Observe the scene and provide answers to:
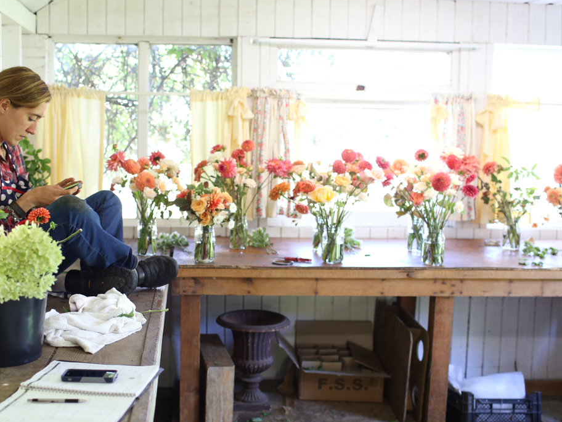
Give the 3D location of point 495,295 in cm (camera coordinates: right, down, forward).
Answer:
(116, 46, 319)

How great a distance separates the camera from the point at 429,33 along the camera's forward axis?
13.4ft

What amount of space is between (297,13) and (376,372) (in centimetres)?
241

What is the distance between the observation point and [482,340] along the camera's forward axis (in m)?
4.25

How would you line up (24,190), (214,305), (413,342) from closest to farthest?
(24,190) → (413,342) → (214,305)

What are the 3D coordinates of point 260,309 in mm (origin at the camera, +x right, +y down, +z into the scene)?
(-138, 670, 3906)

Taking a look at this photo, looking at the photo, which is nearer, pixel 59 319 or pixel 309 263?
pixel 59 319

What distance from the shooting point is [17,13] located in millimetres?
3454

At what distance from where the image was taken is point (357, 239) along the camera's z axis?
371 cm

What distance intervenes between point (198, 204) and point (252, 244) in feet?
2.49

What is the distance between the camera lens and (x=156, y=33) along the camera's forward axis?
3856 millimetres

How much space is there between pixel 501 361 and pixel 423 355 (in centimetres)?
133

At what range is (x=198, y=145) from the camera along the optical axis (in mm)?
3889

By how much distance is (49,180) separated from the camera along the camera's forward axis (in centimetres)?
372

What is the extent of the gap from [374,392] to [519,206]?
1.46 meters

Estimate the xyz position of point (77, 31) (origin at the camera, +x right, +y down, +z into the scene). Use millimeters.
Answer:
(-1352, -1192, 3784)

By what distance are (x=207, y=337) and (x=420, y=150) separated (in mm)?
1696

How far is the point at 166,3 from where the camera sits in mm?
3843

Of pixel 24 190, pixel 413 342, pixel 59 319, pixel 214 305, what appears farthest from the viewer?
pixel 214 305

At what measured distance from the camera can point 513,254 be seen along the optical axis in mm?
3560

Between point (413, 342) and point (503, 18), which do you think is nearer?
point (413, 342)

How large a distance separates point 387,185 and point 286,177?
22.7 inches

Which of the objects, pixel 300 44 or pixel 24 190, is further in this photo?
pixel 300 44
